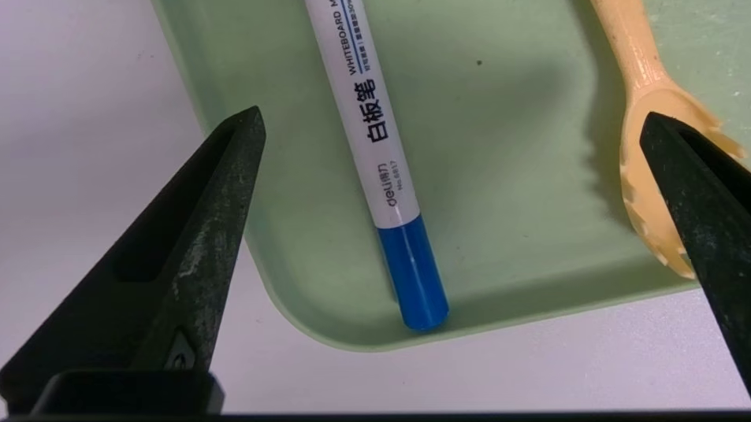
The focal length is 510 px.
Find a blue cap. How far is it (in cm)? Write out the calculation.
Location: (404, 238)
Edges: (392, 282), (436, 268)
Apparent size = √((436 − 392)² + (282 − 268)²) = 46 px
Physical size ≈ 1.5 cm
Distance from the camera = focal length × physical size / apparent size = 510 × 1.5 / 46 = 16.6 cm
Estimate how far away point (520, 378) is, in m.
0.19
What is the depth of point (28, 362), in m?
0.06
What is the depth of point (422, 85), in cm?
16.2
